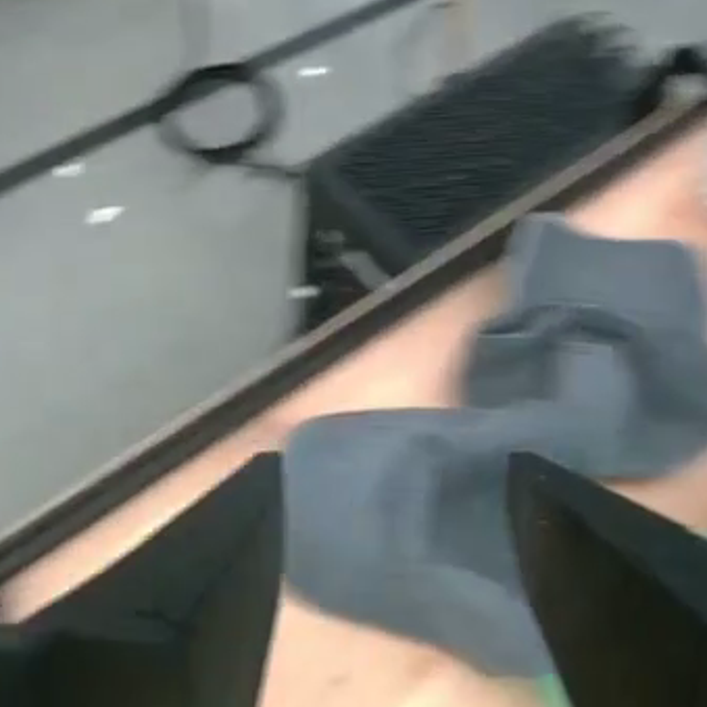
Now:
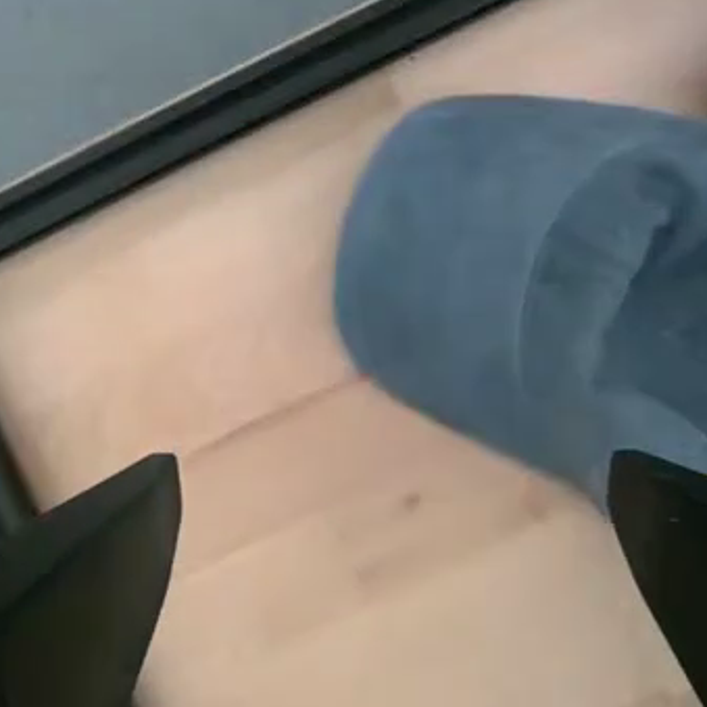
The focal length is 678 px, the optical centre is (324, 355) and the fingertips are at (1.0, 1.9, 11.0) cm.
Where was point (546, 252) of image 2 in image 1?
[379, 493]
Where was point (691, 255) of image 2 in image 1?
[460, 481]
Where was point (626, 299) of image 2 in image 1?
[427, 509]
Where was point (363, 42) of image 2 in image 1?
[252, 398]
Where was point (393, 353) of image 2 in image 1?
[310, 572]
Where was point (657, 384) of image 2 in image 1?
[461, 559]
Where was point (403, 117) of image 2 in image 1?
[285, 435]
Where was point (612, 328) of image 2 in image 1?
[425, 529]
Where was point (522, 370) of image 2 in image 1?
[380, 565]
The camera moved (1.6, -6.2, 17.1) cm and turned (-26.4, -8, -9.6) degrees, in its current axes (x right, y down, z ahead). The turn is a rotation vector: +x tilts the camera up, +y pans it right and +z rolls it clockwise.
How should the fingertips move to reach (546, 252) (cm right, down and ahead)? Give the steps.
Same point in image 1: (379, 493)
Lens distortion: small
Corrected for the turn = (379, 493) rotated by (26.4, 8, 9.6) degrees = (481, 191)
Shift in x = 481 - 546 = -65 px
Pixels from centre = 481 - 324 = 157 px
Depth = (focal length * move right - pixels from centre * move ahead) / shift = (678 * 1.6 - 157 * 17.1) / (-65) = (1084.8 - 2684.7) / (-65) = -1599.9 / (-65) = 24.6 cm
Right of the camera = (x - centre x) * depth / focal length = (546 - 324) * 24.6 / 678 = 8.1 cm
Down from the camera = (y - centre y) * depth / focal length = (252 - 355) * 24.6 / 678 = -3.7 cm
Offset = (right, down, depth) - fingertips = (8.1, -3.7, 24.6) - (1.0, 1.9, 11.0) = (7.1, -5.6, 13.6) cm
Would closing now pinch that exact spot? no
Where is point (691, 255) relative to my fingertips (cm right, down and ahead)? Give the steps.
Same point in image 1: (460, 481)
Lens distortion: small
Corrected for the turn = (460, 481) rotated by (26.4, 8, 9.6) degrees = (569, 193)
Shift in x = 569 - 691 = -122 px
Pixels from centre = 569 - 324 = 245 px
Depth = (focal length * move right - pixels from centre * move ahead) / shift = (678 * 1.6 - 245 * 17.1) / (-122) = (1084.8 - 4189.5) / (-122) = -3104.7 / (-122) = 25.4 cm
Right of the camera = (x - centre x) * depth / focal length = (691 - 324) * 25.4 / 678 = 13.7 cm
Down from the camera = (y - centre y) * depth / focal length = (255 - 355) * 25.4 / 678 = -3.7 cm
Offset = (right, down, depth) - fingertips = (13.7, -3.7, 25.4) - (1.0, 1.9, 11.0) = (12.7, -5.6, 14.4) cm
Would closing now pinch that exact spot? no
